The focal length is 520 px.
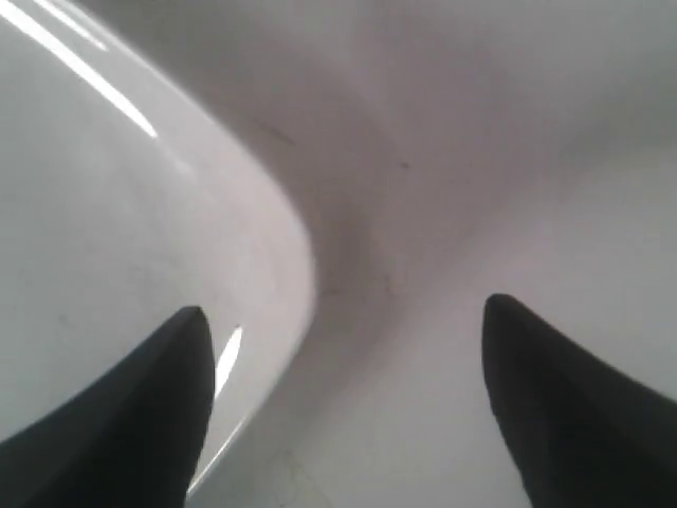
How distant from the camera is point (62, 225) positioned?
0.177 m

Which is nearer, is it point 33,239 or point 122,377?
point 122,377

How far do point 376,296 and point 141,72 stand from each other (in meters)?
0.099

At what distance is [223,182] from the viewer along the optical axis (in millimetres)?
163

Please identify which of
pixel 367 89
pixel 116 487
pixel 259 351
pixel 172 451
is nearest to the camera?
pixel 116 487

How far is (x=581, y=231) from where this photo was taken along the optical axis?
0.153 metres

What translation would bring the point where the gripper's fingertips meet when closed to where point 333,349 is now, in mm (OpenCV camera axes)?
(-1, 8, 60)

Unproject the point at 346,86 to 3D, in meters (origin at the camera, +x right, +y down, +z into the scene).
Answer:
(0.003, -0.042, 0.148)

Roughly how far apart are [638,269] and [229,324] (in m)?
0.131

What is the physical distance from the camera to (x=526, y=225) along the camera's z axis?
0.155 meters

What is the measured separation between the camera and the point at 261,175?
0.527 ft

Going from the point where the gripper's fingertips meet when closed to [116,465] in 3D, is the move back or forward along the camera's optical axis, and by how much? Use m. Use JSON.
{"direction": "back", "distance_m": 0.052}

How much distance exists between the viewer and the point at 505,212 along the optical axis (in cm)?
15.5

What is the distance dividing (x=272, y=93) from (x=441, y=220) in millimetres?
63

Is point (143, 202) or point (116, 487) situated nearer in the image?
point (116, 487)

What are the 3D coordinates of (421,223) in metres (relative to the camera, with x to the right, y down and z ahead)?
(0.026, -0.003, 0.159)

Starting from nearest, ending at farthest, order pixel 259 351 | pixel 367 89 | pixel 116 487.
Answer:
1. pixel 116 487
2. pixel 367 89
3. pixel 259 351

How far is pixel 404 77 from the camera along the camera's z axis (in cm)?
14.6

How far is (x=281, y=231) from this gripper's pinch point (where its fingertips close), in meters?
0.059

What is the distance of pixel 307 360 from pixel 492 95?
106 millimetres

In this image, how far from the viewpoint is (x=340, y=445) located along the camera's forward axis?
0.195 metres

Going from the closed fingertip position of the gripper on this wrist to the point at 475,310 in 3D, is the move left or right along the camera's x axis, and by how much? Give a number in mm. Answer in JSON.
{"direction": "right", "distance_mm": 45}

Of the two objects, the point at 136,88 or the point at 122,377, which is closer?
the point at 122,377

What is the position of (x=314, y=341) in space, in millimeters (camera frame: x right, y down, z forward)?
(-8, 37, 180)

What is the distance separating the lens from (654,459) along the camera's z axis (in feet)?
0.222

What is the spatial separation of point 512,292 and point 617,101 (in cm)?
6.1
